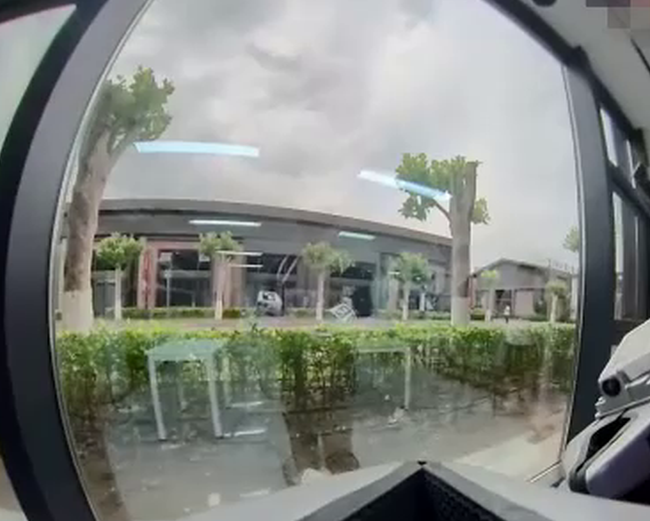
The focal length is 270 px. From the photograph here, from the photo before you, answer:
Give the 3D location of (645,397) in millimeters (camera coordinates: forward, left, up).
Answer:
(88, -236, -88)

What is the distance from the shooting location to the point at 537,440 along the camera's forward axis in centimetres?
62.4

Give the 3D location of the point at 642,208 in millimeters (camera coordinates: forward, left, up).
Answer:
(838, -1610, 435)

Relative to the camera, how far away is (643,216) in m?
0.855

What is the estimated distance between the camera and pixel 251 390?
0.575 meters

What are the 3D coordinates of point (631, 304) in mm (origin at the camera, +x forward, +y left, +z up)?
(777, -1499, -111)

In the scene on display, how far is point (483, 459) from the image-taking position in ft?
1.971

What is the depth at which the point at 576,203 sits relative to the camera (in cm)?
75.4

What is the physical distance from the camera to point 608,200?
0.668 meters

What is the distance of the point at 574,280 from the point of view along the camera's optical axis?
0.716 m

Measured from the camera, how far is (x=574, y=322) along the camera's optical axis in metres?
0.696

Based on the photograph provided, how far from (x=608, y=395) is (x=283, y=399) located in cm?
61.1

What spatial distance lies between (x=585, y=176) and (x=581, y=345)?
0.679 m

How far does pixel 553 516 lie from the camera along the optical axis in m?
0.032
